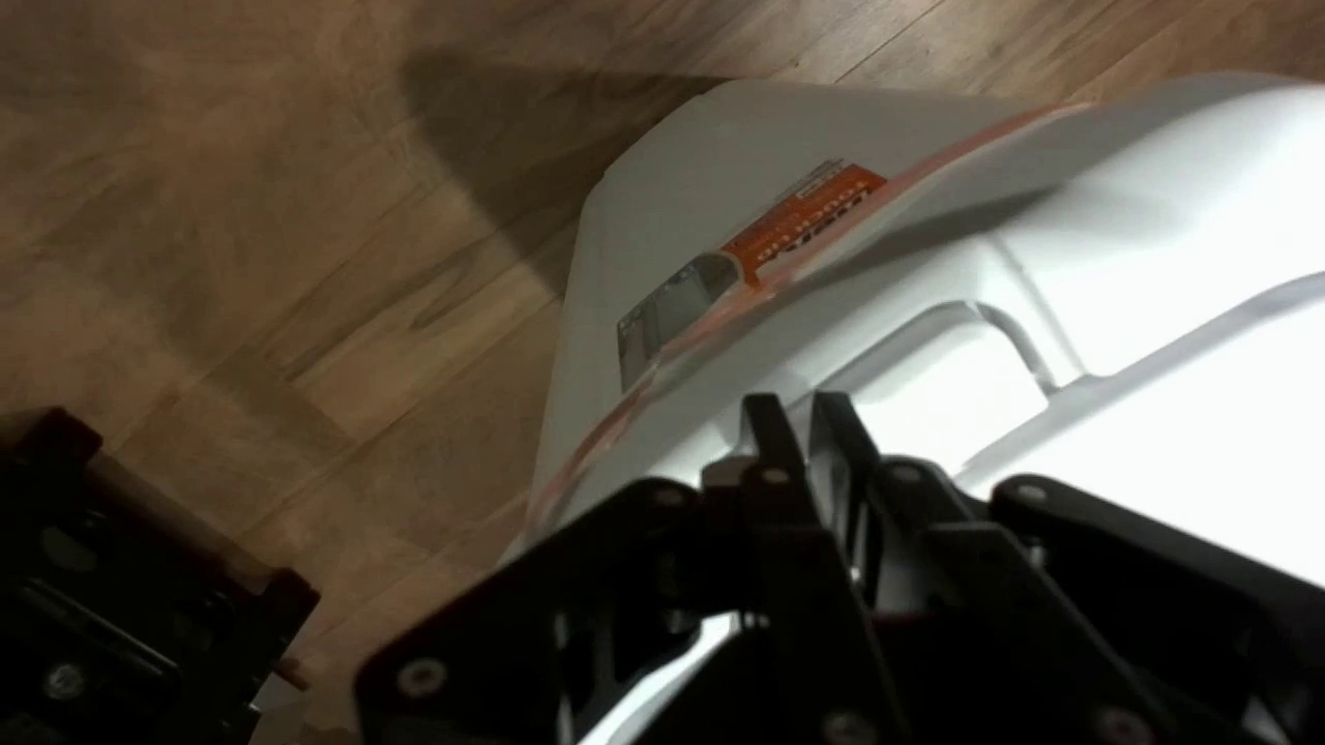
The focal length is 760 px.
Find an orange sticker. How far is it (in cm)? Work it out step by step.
Location: (830, 192)
Edge pixels: (739, 265), (861, 167)
Size in the image = √((861 - 739)² + (265 - 167)²) = 156 px
Actual size ≈ 5.3 cm
Distance = focal length · actual size / size in the image = 760 · 5.3 / 156 = 25.8 cm
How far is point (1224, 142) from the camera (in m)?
0.166
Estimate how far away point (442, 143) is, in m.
0.655
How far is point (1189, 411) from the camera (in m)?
0.171
